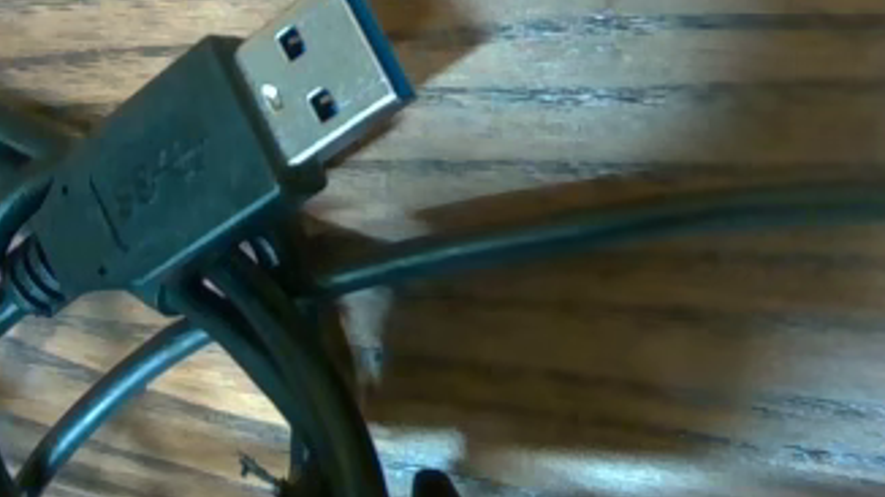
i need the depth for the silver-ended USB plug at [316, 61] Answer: 77 mm
